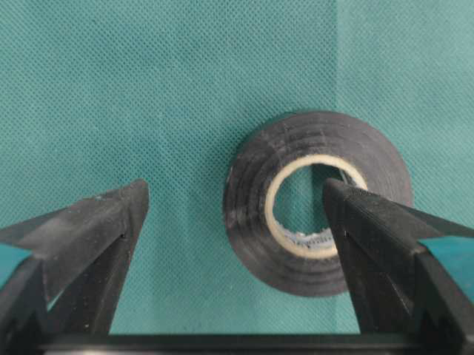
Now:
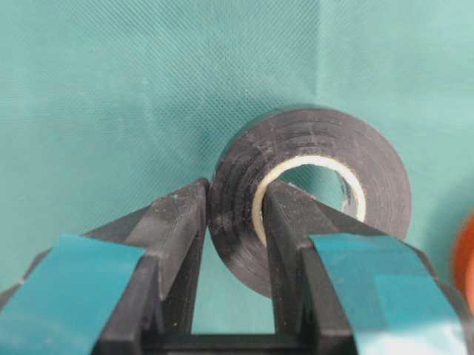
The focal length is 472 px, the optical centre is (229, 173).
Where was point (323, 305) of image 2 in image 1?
on the gripper
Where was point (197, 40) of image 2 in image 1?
[213, 73]
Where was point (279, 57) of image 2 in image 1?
[297, 88]
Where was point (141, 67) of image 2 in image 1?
[156, 101]
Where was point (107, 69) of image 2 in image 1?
[121, 103]
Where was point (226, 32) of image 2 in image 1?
[242, 64]
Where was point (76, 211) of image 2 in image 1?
hidden
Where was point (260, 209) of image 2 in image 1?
moved
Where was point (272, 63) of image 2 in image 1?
[290, 95]
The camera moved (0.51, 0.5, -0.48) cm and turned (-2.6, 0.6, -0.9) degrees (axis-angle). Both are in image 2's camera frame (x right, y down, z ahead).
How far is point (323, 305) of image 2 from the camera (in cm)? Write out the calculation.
In image 1: it moves with the camera, so can't triangulate
Depth by eye ≈ 7.6 cm
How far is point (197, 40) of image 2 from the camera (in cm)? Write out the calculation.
In image 1: (213, 73)
Lens distortion: small
Without the rotation = (213, 73) rotated by (2.6, -0.6, 0.9) degrees = (210, 50)
Shift in x = 210 − 197 = 13 px
Pixels from centre = 210 − 229 = -19 px
Depth = (focal length × move right − pixels from centre × move ahead) ÷ shift = (472 × 0.51 − (-19) × (-0.48)) ÷ 13 = (240.72 − 9.12) ÷ 13 = 231.6 ÷ 13 = 17.8 cm
